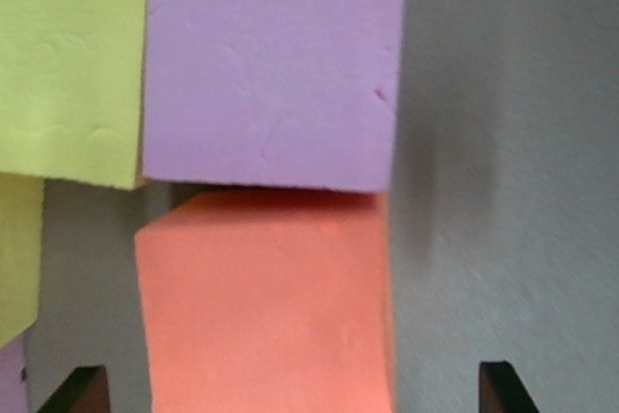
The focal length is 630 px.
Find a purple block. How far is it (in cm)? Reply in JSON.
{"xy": [273, 38], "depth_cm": 14.6}
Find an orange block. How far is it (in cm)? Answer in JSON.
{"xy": [265, 285], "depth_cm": 14.7}
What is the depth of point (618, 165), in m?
0.203
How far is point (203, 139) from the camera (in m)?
0.149
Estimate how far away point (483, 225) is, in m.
0.207
